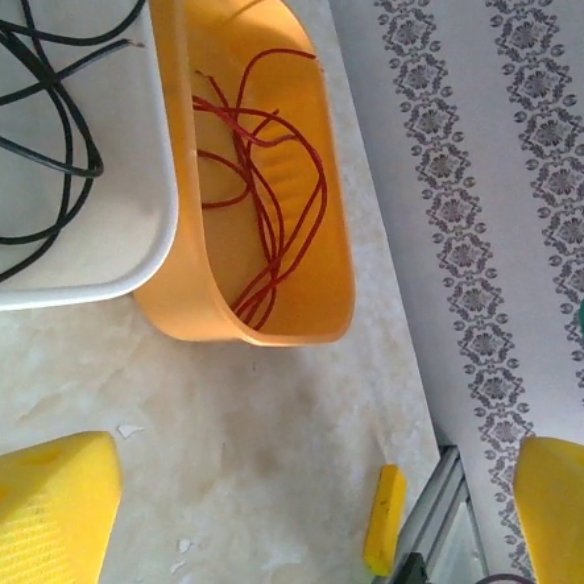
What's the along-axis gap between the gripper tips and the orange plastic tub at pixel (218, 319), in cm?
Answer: 14.1
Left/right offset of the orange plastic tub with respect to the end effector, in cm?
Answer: left by 4.7
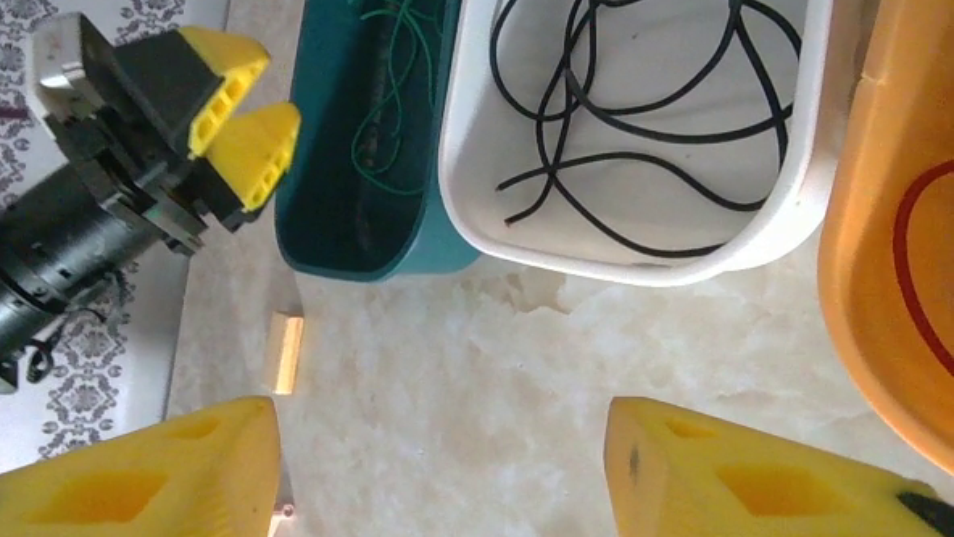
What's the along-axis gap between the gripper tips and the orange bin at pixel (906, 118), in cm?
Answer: 9.7
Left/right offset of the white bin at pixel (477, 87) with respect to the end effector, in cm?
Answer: right by 1.9
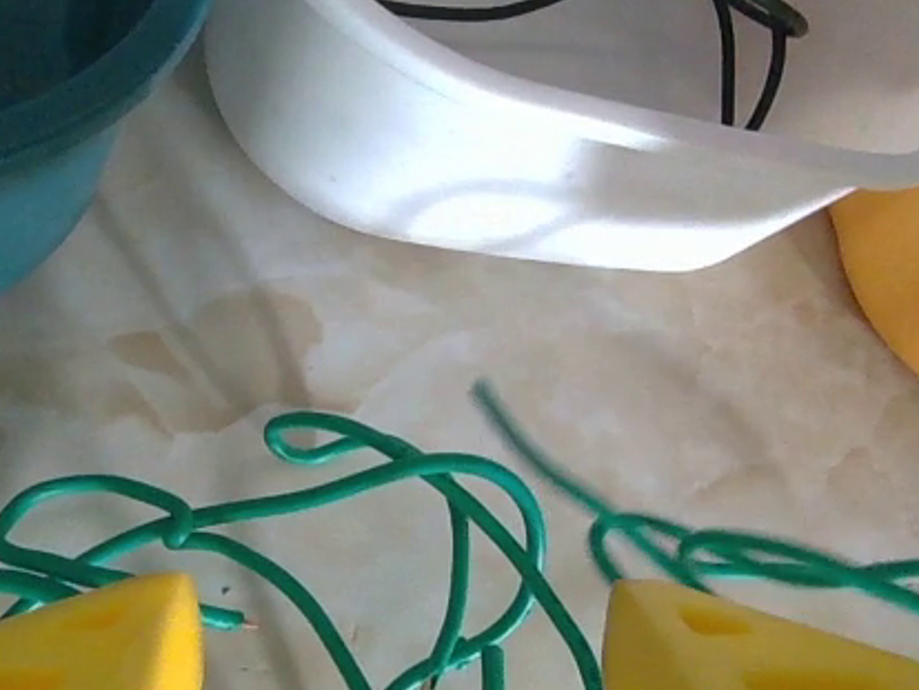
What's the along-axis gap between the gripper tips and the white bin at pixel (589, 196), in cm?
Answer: 8.2
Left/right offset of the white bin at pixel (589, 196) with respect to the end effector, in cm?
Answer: right by 3.4
